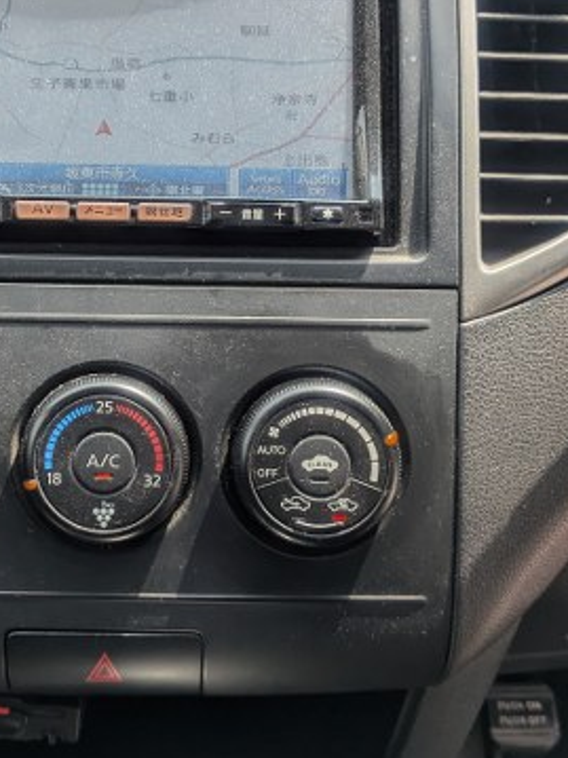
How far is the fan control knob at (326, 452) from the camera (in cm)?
36.8
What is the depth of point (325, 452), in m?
0.357
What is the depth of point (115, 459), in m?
0.358
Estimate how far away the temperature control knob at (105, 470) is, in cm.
36.9
